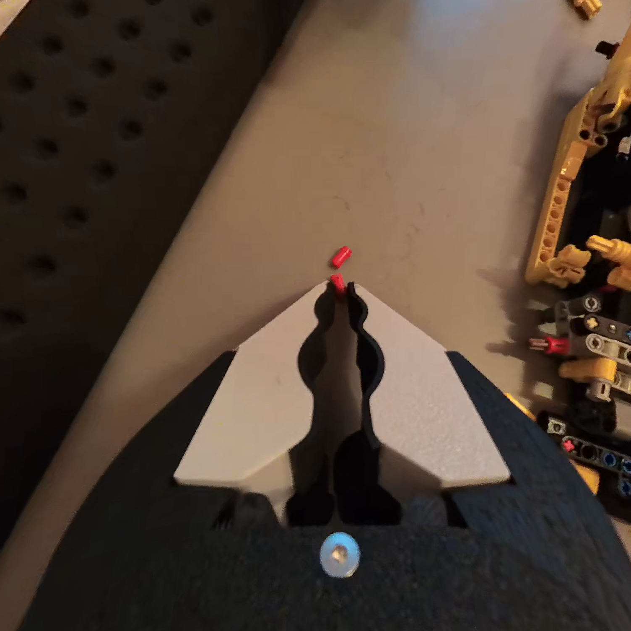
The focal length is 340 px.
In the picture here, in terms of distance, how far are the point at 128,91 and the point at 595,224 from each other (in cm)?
21.9

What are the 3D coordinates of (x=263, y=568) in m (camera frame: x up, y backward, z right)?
(-0.036, -0.048, -0.007)

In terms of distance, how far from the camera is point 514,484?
0.059 metres

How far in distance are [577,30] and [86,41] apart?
257 mm

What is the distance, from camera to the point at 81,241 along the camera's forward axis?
0.456 feet

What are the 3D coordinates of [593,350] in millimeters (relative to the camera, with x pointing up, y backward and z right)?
(-14, -120, 108)

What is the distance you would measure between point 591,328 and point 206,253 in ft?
0.537

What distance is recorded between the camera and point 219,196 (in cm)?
16.4

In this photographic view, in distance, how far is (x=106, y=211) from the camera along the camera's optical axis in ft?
0.464

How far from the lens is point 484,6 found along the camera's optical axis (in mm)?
190

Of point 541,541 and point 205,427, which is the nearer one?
point 541,541

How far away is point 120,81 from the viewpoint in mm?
153

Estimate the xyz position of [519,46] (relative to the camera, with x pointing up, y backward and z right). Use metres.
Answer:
(0.152, -0.184, 0.116)

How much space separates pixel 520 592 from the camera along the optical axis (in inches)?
1.67

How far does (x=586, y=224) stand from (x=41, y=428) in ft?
0.815

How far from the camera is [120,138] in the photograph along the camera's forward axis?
0.484 feet

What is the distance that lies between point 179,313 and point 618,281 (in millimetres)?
176

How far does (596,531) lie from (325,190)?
0.509ft

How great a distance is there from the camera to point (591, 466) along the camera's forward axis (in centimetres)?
12.3

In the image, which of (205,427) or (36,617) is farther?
(205,427)
